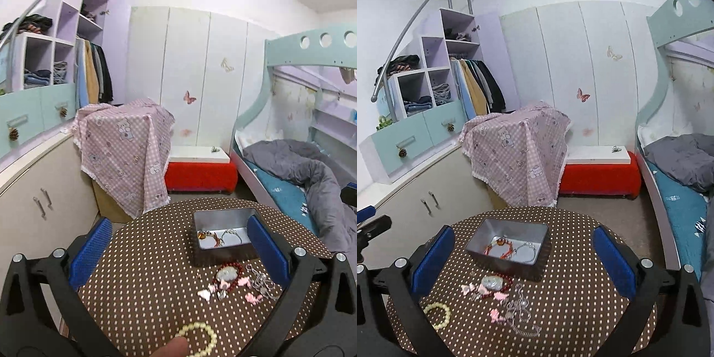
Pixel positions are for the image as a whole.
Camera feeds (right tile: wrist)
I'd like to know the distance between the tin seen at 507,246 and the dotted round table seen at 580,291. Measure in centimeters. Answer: 18.5 centimeters
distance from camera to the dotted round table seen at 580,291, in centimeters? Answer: 24.8 centimeters
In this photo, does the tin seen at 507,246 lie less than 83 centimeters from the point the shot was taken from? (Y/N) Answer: Y
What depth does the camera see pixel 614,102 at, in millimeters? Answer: 1328 millimeters
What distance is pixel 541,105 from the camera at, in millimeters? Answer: 1429 millimeters
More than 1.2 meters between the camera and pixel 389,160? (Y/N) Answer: N
